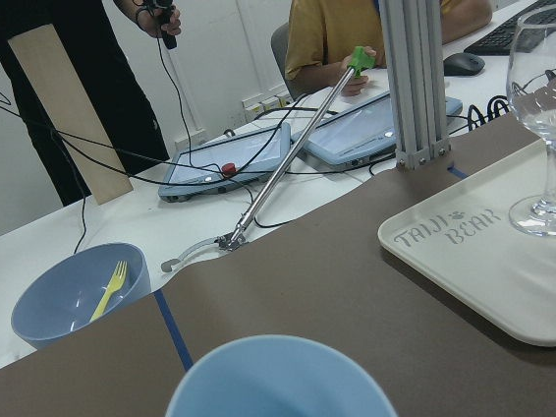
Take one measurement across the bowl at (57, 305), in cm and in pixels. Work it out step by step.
Actual size ≈ 19.4 cm
Edges: (12, 324), (144, 258)
Apparent size = √((144 − 12)² + (324 − 258)²) = 148 px
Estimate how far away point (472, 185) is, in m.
0.530
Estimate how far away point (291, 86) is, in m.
1.457
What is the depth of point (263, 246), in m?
0.569
